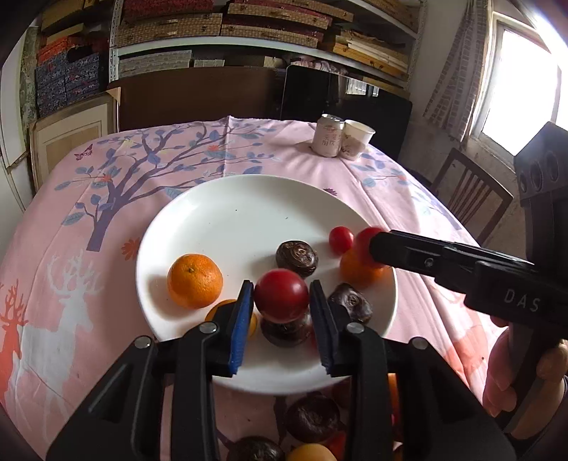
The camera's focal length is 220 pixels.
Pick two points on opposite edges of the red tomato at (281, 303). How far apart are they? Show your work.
True span ≈ 2.9 cm
Endpoints: (281, 268), (281, 323)
Apparent span = 323 - 268 = 55 px
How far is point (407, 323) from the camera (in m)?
0.200
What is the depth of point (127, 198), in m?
0.263
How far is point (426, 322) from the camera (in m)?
0.201
